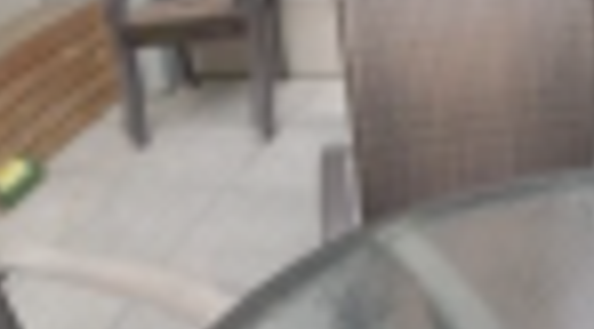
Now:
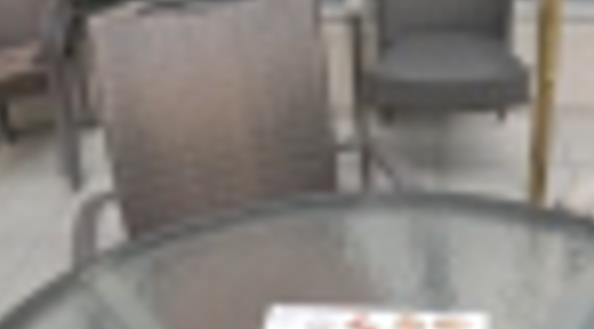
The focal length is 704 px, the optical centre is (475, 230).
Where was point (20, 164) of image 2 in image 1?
[202, 109]
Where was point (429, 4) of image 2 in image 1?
out of view
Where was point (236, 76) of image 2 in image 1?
[497, 31]
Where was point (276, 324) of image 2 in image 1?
out of view
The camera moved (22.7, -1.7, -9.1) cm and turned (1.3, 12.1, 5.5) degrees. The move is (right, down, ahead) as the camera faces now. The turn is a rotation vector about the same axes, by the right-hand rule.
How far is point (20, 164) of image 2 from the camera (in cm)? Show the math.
In image 1: (202, 109)
Lens distortion: too large to triangulate
Estimated depth ≈ 259.7 cm
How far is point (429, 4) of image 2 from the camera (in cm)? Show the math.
In image 1: out of view, so can't triangulate
Estimated depth ≈ 249.4 cm
